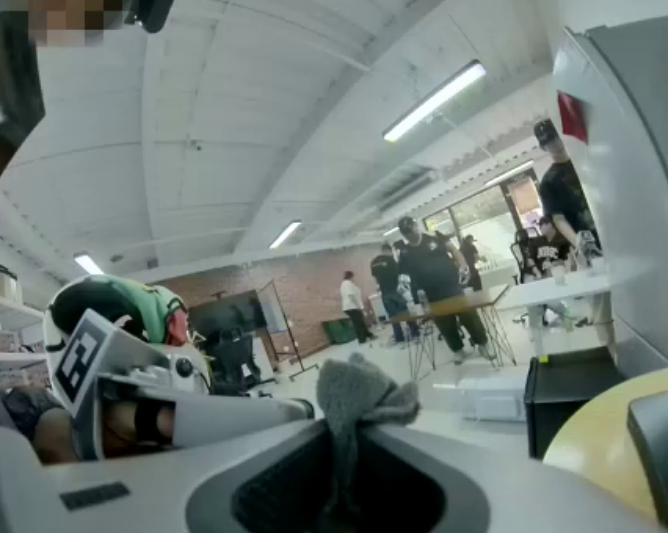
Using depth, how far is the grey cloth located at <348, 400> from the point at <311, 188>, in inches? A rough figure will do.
About 155 in
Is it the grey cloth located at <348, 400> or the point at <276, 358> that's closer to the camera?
The grey cloth located at <348, 400>
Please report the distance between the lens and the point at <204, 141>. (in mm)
About 2175 mm
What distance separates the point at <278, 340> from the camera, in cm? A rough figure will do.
About 424 cm
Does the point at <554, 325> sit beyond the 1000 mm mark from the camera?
Yes
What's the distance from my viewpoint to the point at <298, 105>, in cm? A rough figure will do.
About 223 cm
